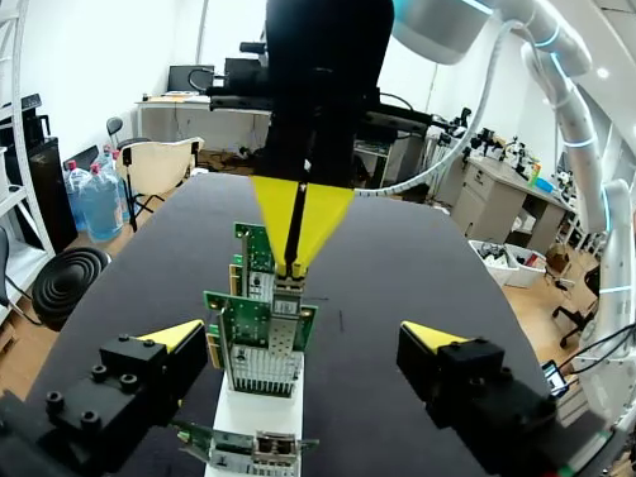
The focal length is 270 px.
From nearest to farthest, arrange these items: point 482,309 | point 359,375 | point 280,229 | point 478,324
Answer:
point 280,229 < point 359,375 < point 478,324 < point 482,309

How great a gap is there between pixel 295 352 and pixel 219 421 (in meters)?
0.115

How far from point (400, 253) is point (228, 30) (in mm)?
3211

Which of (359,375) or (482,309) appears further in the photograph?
(482,309)

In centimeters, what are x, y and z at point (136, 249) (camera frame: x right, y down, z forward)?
(-28.5, 2.1, 34.9)

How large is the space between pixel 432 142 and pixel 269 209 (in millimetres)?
2731

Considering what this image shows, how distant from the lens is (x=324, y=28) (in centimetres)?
11.1

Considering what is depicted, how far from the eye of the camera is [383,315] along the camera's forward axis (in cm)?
34.8

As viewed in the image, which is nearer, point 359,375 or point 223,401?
point 223,401

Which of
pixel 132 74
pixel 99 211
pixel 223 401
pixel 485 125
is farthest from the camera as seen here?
pixel 485 125

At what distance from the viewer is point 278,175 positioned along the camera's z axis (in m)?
0.133

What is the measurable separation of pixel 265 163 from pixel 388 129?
0.080 meters

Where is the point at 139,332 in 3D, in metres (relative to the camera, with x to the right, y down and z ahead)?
(-0.202, 0.111, 0.243)

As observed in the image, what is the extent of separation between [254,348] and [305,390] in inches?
4.55

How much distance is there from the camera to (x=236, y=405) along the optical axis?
0.204 metres

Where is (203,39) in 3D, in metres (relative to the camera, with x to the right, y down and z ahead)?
(-1.322, -2.354, 2.284)

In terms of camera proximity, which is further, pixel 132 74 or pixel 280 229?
pixel 132 74

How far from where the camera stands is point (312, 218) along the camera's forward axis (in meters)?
0.124

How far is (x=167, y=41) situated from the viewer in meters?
2.051

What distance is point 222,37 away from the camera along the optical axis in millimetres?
2289

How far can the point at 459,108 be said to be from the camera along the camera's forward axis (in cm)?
250.1

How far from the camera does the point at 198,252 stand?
0.381 m

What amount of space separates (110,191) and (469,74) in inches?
140.58
